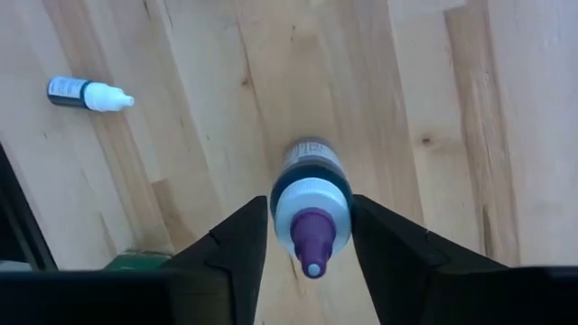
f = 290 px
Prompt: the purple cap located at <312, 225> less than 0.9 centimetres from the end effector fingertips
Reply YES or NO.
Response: NO

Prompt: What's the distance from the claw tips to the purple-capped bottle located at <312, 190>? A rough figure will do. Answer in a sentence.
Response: Distance from the claw tips to the purple-capped bottle located at <312, 190> is estimated at 0.02 metres.

